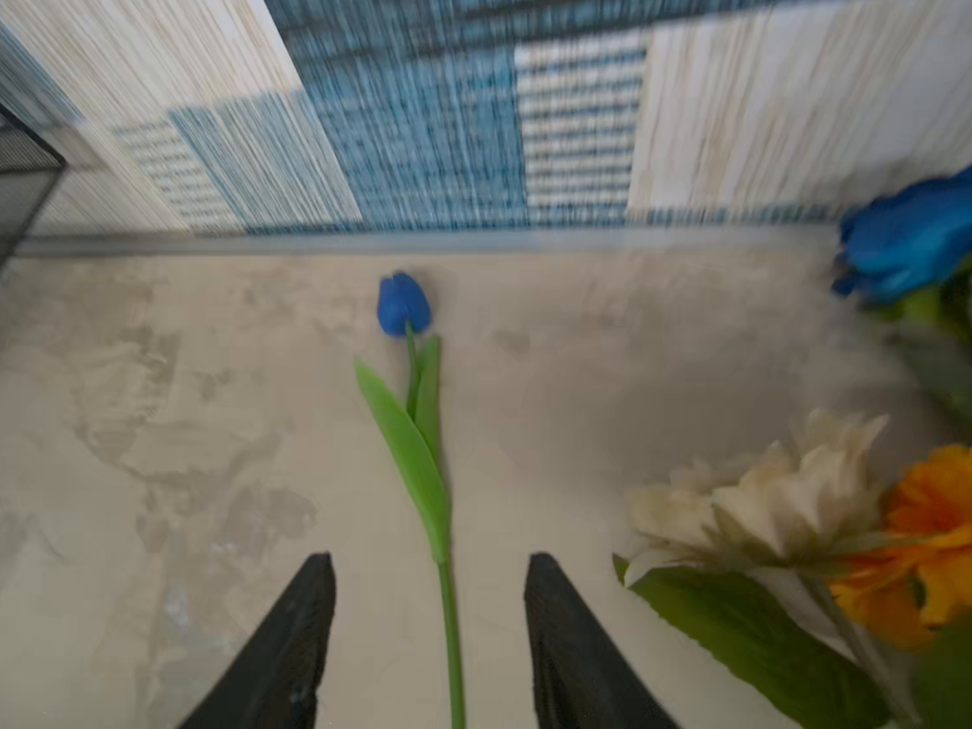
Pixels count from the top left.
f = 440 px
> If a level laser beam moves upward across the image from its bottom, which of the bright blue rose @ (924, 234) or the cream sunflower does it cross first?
The cream sunflower
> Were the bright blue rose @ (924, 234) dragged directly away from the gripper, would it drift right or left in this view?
Right
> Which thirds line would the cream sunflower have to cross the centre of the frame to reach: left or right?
Left
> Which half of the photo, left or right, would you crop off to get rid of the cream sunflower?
Right
